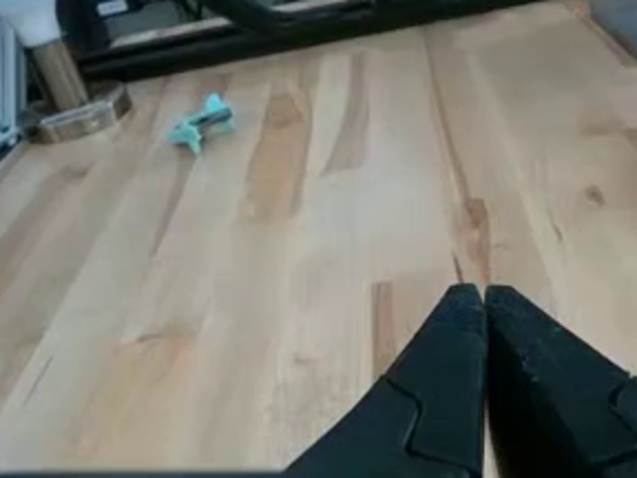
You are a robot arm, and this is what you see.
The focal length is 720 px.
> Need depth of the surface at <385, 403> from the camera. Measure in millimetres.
Maybe 69 millimetres.
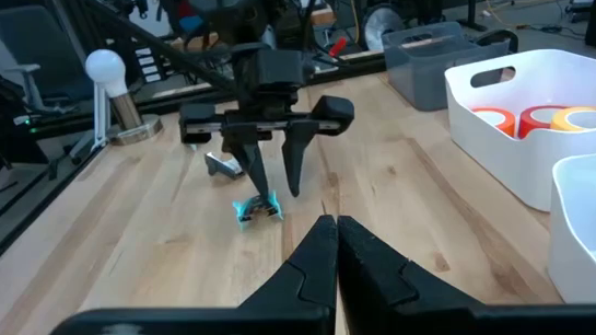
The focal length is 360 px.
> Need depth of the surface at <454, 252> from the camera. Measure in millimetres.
Maybe 277 millimetres.
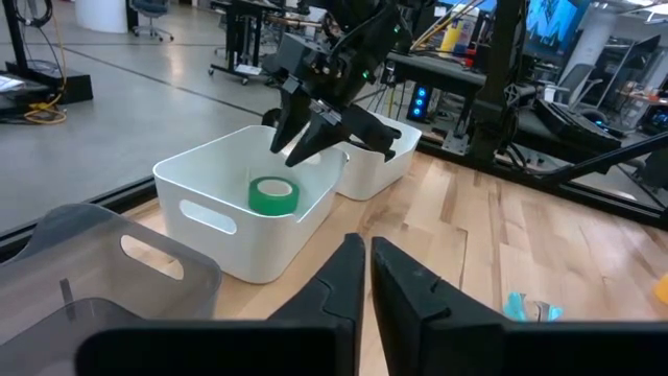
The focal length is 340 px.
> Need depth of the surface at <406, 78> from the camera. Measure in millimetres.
Maybe 1141 millimetres.
